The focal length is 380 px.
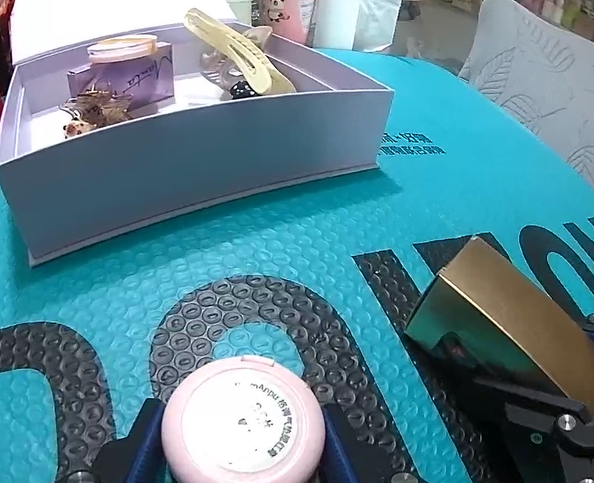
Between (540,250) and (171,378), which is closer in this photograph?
(171,378)

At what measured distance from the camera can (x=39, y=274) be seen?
14.7cm

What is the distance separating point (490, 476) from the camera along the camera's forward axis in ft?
0.361

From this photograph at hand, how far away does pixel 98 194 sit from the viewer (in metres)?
0.153

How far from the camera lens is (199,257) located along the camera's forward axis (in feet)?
0.552

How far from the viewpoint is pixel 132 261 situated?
0.161 m

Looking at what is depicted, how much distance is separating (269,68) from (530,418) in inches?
10.43

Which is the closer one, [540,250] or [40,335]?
[40,335]

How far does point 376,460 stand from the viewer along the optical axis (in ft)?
0.275

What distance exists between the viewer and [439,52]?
1.987 metres

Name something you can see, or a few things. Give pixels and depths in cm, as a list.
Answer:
- teal bubble mat (131, 243): 17.0 cm
- open lavender box (192, 170): 17.5 cm
- pink round compact (244, 443): 9.0 cm
- purple carton (125, 78): 25.0 cm

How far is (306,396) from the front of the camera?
10.5 centimetres

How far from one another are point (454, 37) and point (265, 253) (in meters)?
2.419

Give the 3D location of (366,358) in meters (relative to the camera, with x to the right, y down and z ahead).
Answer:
(0.029, 0.046, 0.143)

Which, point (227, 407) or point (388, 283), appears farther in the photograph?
point (388, 283)

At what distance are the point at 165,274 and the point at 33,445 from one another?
0.093 metres

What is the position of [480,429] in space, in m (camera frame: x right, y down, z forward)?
(0.078, 0.071, 0.125)

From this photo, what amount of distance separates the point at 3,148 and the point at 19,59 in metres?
0.191
